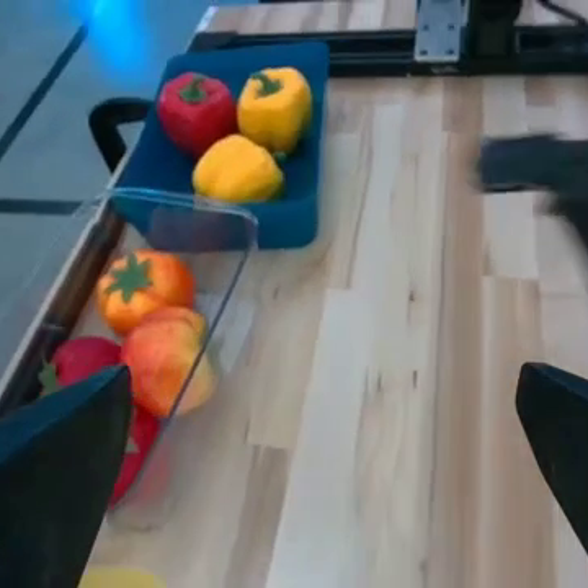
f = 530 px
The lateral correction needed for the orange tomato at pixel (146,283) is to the left.
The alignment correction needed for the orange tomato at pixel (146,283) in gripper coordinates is 0.114 metres to the left and 0.075 metres down.
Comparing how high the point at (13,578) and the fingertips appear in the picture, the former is lower.
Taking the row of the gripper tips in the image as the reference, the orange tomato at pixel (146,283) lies above it.
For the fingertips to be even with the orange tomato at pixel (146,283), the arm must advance 0.299 metres.
